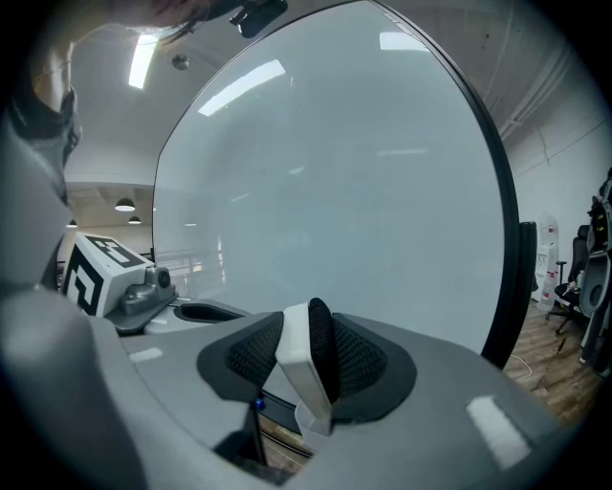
The camera is separated from the eraser at (297,373) by 3.2 in.
Going straight from the eraser at (297,373) to the point at (428,157) covers 8.0 in.
The point at (384,198) sits 4.6 in from the camera.
Seen from the camera, the point at (295,258) lies at a depth of 6.5 in.
